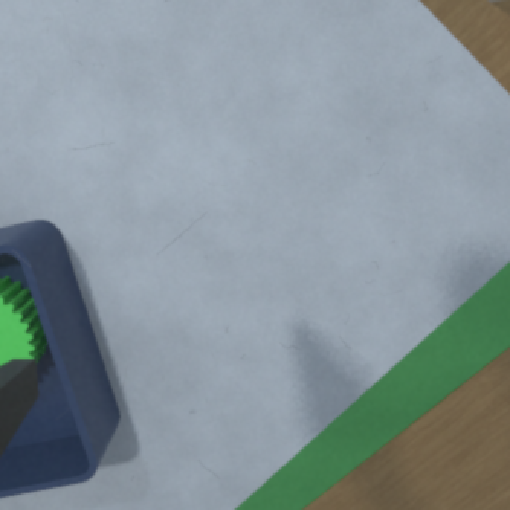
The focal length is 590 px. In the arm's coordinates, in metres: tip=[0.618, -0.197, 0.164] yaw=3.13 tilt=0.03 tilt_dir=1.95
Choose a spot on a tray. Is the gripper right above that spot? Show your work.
Tray: at (64, 322)
Going straight down, the gripper lands at: (306, 177)
Error right in the image ≈ -0.111 m
Error up in the image ≈ -0.061 m
Image right, in the arm's axes = (cos(yaw), sin(yaw)) = (cos(3.13), sin(3.13)) = (-1.000, 0.012)
Image up, in the arm's axes = (-sin(yaw), cos(yaw)) = (-0.012, -1.000)
Move = error right × image right + error up × image up = -0.111 × (-1.000, 0.012) + (-0.061) × (-0.012, -1.000) = (0.112, 0.060) m
Goal = tip + move = (0.618, -0.197) + (0.112, 0.060) = (0.730, -0.137) m
Distance to move = √(0.112² + 0.060²) = 0.127 m
Lined up (within 0.02 m)? 0.127 ≥ 0.02, so no
